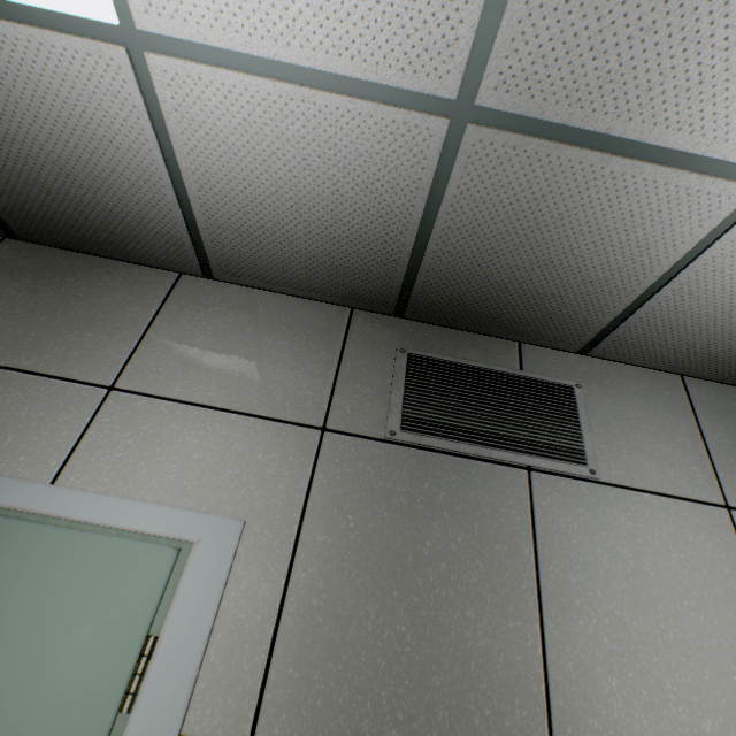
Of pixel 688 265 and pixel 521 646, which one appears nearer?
pixel 521 646

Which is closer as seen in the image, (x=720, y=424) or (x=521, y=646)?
(x=521, y=646)

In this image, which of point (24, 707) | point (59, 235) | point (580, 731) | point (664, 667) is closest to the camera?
point (24, 707)

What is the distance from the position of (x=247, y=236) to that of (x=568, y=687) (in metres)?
2.09

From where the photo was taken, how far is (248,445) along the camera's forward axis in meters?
1.51

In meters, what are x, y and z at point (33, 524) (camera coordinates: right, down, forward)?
(-1.15, 0.54, 1.27)

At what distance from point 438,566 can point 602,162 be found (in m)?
1.49

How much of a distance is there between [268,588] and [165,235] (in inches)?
61.6

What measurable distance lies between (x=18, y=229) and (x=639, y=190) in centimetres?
270

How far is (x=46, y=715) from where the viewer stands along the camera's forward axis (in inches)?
40.8

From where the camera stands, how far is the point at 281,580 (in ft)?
4.22

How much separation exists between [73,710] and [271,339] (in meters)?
1.39

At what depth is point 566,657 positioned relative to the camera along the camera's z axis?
4.19 feet

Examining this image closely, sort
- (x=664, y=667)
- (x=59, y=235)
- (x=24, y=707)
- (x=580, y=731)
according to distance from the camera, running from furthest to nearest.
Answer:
(x=59, y=235), (x=664, y=667), (x=580, y=731), (x=24, y=707)

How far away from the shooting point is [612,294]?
63.3 inches

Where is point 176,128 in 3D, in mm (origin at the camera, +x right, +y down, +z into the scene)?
(-668, -837, 1284)

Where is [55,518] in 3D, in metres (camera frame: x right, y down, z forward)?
(-1.10, 0.53, 1.29)

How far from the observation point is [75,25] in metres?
1.09

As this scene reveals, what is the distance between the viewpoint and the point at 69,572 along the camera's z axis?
3.97ft

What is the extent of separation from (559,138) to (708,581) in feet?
5.82

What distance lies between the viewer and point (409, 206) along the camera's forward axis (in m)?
1.40

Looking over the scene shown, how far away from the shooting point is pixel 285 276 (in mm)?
1816
